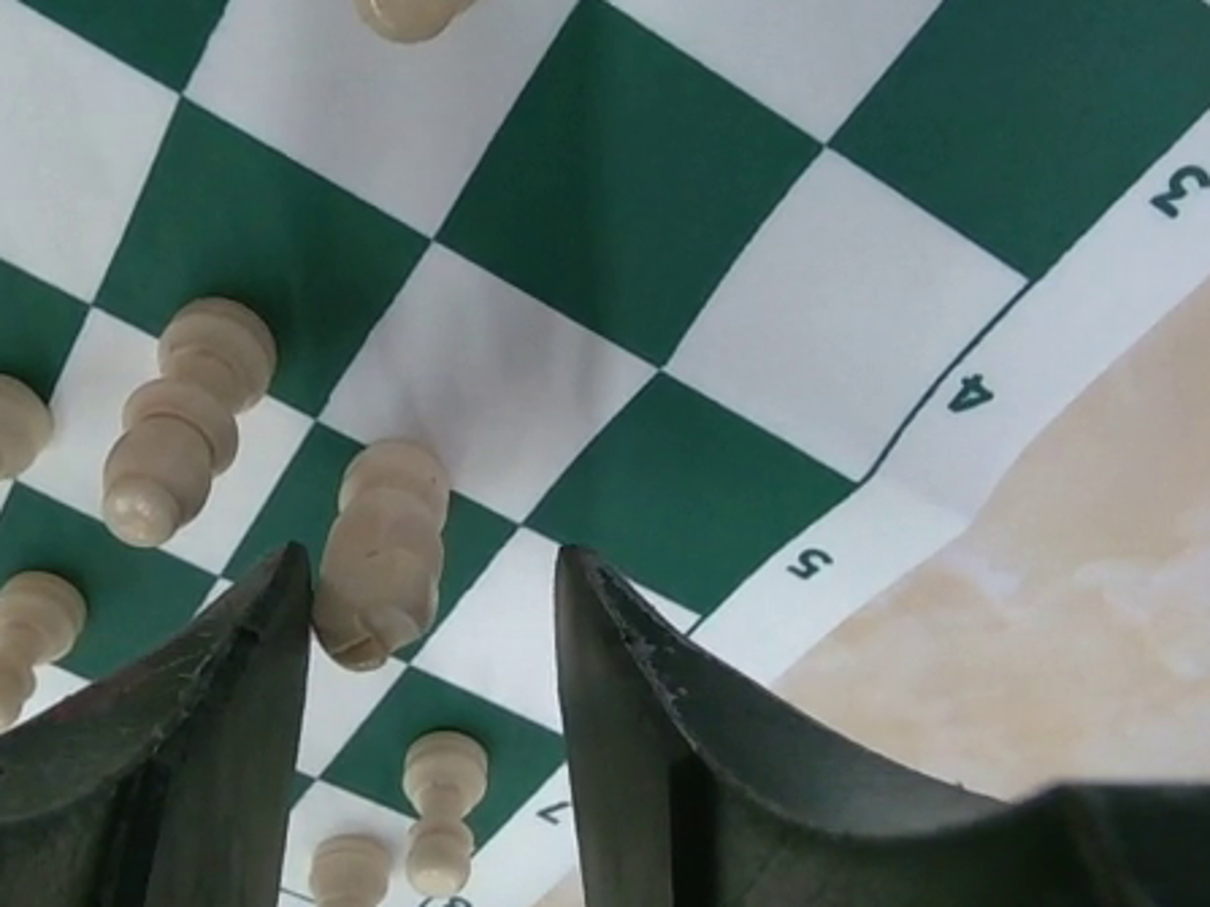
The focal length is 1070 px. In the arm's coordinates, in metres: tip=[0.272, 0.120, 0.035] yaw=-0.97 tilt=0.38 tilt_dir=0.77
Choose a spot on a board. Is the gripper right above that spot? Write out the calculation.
Board: pixel (859, 90)
Spot straight below the gripper: (433, 569)
Offset right in the image ≈ 0.052 m
Offset up in the image ≈ 0.062 m
Image right, in the arm's axes = (cos(yaw), sin(yaw)) = (cos(-0.97), sin(-0.97)) = (0.565, -0.825)
Image up, in the arm's axes = (-sin(yaw), cos(yaw)) = (0.825, 0.565)
Move = offset right × image right + offset up × image up = 0.052 × (0.565, -0.825) + 0.062 × (0.825, 0.565) = (0.081, -0.008) m
Target = tip + move = (0.272, 0.120) + (0.081, -0.008) = (0.353, 0.112) m
Length of the move = √(0.081² + (-0.008)²) = 0.081 m
Lined up (within 0.02 m)? 0.081 ≥ 0.02, so no
